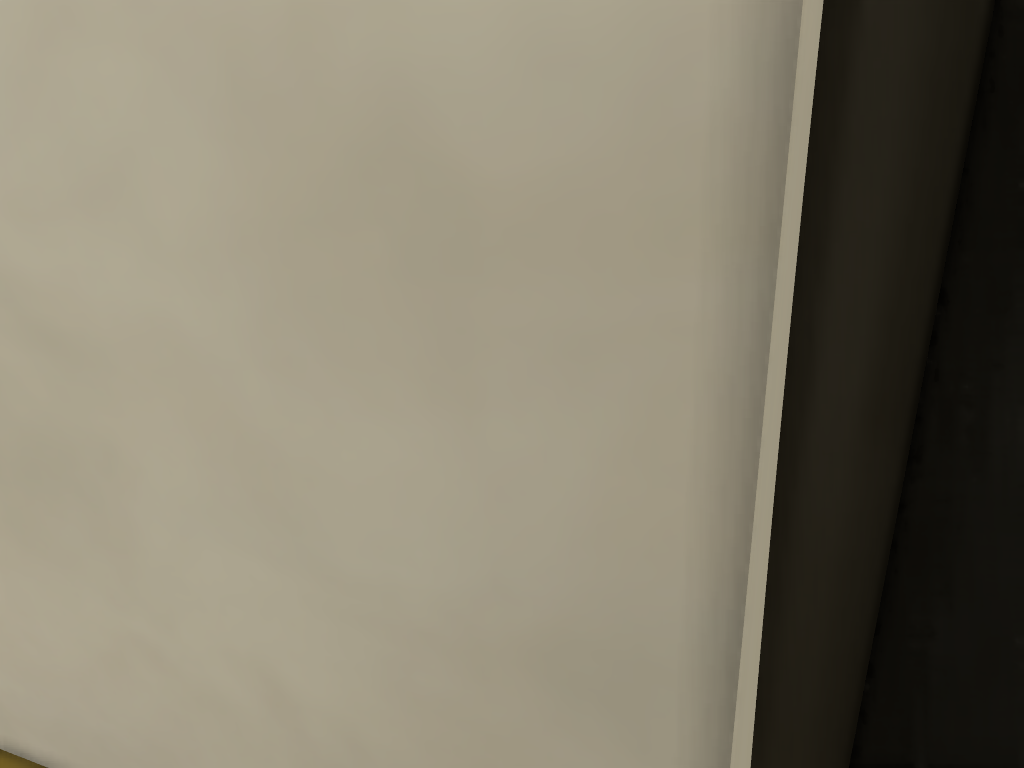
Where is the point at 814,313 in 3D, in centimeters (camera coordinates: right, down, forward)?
(16.9, -3.9, 38.7)

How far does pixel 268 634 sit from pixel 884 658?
1.778 ft

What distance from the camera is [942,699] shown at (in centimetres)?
28.9

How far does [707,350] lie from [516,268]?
128 millimetres

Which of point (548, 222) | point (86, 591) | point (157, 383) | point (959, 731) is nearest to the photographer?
point (959, 731)

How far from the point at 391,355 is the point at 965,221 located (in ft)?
1.151

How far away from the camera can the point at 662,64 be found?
36.5cm

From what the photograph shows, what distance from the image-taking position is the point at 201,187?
50.1 cm

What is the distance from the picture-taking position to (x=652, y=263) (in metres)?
0.408

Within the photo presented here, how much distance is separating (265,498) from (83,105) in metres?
0.335

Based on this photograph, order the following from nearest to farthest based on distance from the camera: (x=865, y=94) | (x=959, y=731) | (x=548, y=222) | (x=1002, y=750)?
(x=1002, y=750) → (x=959, y=731) → (x=865, y=94) → (x=548, y=222)

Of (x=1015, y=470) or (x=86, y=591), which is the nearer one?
(x=1015, y=470)

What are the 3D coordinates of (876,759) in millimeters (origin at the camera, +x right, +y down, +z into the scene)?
(214, 221, 409)

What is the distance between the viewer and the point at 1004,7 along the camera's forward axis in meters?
0.294

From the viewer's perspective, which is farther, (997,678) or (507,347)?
(507,347)

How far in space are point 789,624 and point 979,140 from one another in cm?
31.7

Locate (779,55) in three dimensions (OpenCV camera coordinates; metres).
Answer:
(0.133, -0.163, 0.345)

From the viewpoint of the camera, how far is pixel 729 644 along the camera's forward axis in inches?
19.51

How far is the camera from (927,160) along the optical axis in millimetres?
341

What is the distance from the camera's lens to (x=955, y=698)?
27.2 centimetres

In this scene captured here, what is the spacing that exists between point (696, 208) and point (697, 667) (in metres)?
0.334

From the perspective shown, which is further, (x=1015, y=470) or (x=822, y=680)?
(x=822, y=680)

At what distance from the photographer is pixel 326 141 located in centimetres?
45.2
